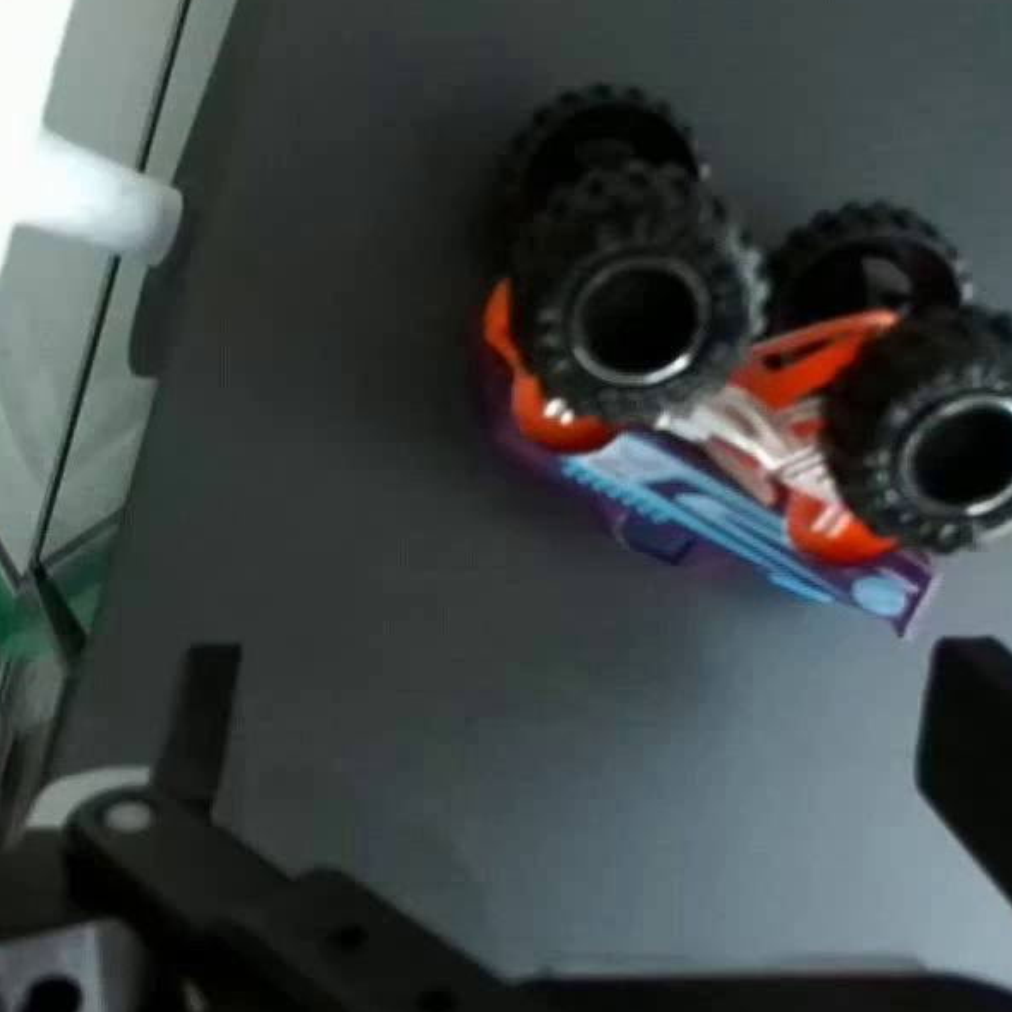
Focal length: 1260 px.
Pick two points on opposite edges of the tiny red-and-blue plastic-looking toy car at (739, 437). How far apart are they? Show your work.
True size ≈ 5.3 cm
Edges: (684, 563), (841, 208)
Size in pixels = sqrt((841 - 684)^2 + (563 - 208)^2) = 388 px
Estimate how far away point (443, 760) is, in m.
0.182
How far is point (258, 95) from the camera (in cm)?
17.2
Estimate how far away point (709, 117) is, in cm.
18.2
